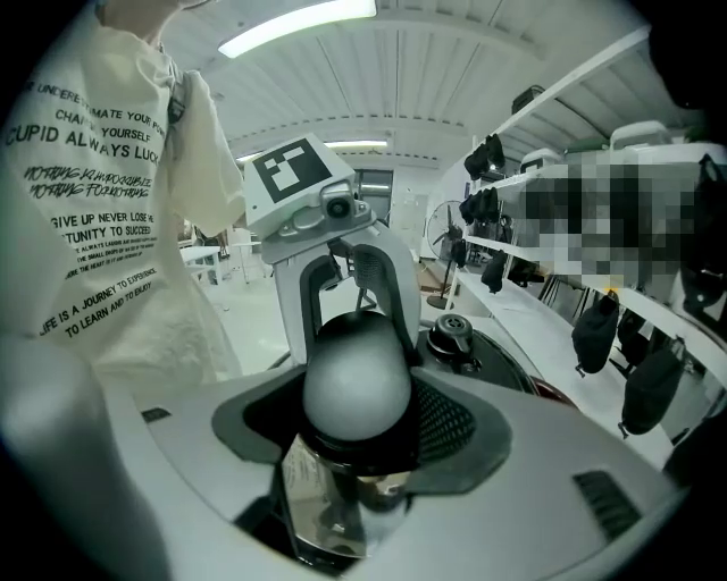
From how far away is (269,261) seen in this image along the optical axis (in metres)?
0.14

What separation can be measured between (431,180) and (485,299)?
417.4cm

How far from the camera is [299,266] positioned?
0.14 meters

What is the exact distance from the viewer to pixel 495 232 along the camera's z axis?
12.497 feet

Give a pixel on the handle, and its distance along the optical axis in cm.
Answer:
(354,386), 7.1 cm

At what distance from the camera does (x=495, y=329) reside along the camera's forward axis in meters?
1.48

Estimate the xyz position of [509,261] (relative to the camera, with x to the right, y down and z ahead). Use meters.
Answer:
(1.569, -0.251, 1.466)

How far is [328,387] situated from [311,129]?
407.7 cm

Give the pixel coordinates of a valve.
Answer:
(454, 335)

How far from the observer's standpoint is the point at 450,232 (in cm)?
200.6

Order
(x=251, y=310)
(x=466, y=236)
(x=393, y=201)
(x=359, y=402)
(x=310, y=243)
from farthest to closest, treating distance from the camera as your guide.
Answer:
1. (x=393, y=201)
2. (x=251, y=310)
3. (x=466, y=236)
4. (x=310, y=243)
5. (x=359, y=402)

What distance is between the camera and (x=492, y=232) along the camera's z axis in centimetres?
383.3

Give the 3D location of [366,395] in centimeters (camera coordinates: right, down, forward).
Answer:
(0.3, 4.8, 6.7)

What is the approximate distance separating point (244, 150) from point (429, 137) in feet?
13.71

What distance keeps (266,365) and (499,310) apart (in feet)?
5.70

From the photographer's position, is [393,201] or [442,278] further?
[393,201]

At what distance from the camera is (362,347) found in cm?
9.2

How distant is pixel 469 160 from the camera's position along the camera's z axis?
3.790ft
